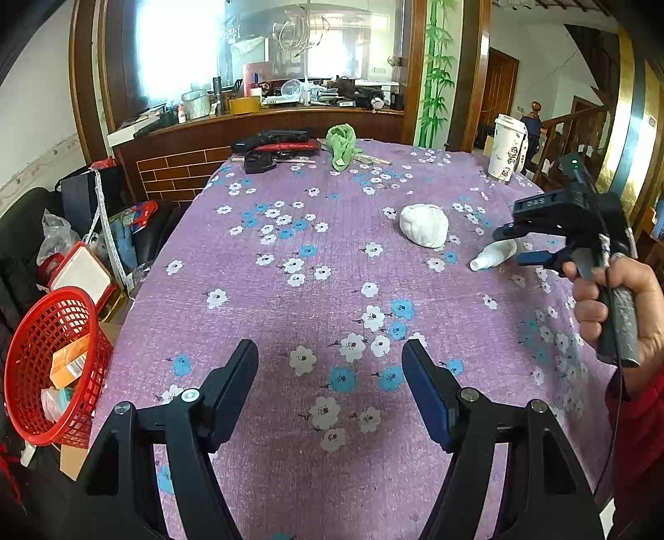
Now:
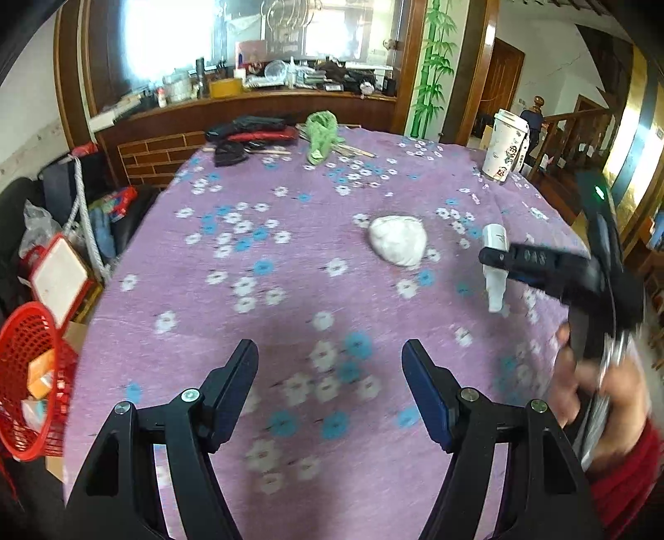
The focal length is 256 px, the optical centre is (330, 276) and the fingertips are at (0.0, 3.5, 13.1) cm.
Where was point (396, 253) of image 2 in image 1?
[424, 236]
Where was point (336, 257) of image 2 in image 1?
[372, 241]
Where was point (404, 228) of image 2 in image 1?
[429, 214]
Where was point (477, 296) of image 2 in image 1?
[495, 271]
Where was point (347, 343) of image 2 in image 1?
[392, 307]
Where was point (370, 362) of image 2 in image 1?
[413, 322]
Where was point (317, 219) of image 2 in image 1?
[349, 213]
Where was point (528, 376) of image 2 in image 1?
[550, 336]
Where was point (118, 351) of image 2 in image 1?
[163, 327]
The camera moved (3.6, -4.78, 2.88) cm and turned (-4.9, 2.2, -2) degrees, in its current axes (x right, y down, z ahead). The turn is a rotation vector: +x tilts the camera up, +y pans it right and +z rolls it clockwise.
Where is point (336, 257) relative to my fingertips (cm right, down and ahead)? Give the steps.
Same point in image 1: (372, 241)
Lens distortion: small
With the camera's turn undone = (372, 241) rotated by (4.9, -2.2, 2) degrees = (364, 220)
Shift in y = 220 - 257 = -37 px
Pixels from centre = 220 - 276 = -56 px
Depth = (focal length × move down - pixels from centre × move ahead) / shift = (256 × (-4.78) - (-56) × 2.88) / (-37) = (-1223.68 - (-161.28)) / (-37) = -1062.4 / (-37) = 28.7 cm
Right of the camera = (x - centre x) × depth / focal length = (336 - 330) × 28.7 / 256 = 0.7 cm
Down from the camera = (y - centre y) × depth / focal length = (257 - 276) × 28.7 / 256 = -2.1 cm
From the fingertips = (right, down, depth) - fingertips = (0.7, -2.1, 28.7) - (0.0, 3.5, 13.1) = (0.7, -5.6, 15.6) cm
Would closing now pinch that exact spot? no
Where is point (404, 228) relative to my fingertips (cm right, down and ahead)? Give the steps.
Same point in image 1: (429, 214)
Lens distortion: too large to triangulate
Depth ≈ 26.6 cm
Right of the camera ≈ 8.0 cm
Down from the camera ≈ -5.2 cm
From the fingertips = (right, down, depth) - fingertips = (8.0, -5.2, 26.6) - (0.0, 3.5, 13.1) = (8.0, -8.7, 13.5) cm
Would closing now pinch that exact spot? no
